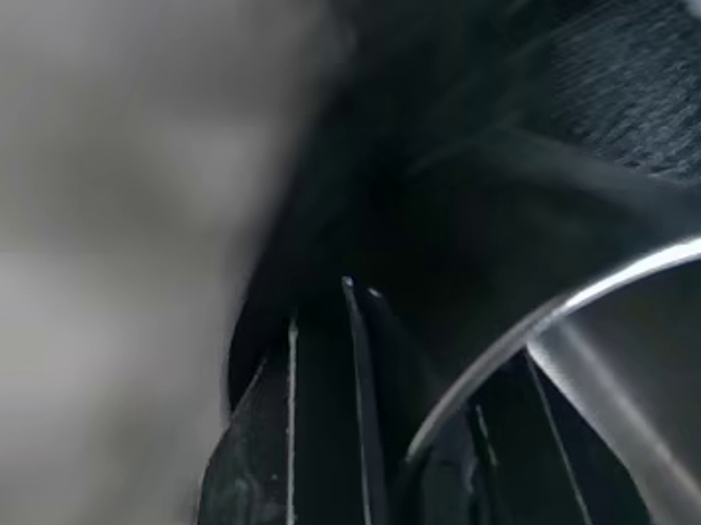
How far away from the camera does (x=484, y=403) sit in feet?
0.229

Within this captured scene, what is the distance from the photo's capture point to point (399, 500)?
68 mm

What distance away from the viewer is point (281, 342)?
7.4cm

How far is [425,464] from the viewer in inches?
2.69

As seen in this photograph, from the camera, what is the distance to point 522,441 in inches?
2.64

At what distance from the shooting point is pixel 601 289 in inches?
2.66

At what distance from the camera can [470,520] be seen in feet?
0.220
